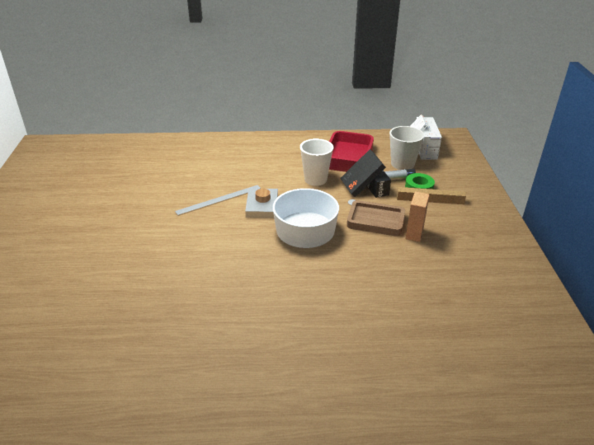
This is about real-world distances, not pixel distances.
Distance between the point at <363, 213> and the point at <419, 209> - 13.0 cm
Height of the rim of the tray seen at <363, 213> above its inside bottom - 0.8 cm
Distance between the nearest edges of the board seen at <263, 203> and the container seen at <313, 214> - 1.0 cm
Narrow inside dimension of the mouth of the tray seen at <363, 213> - 5.9 cm
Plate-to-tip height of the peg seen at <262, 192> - 1.4 cm
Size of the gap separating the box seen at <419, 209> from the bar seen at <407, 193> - 8.5 cm
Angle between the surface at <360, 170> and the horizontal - 44 deg
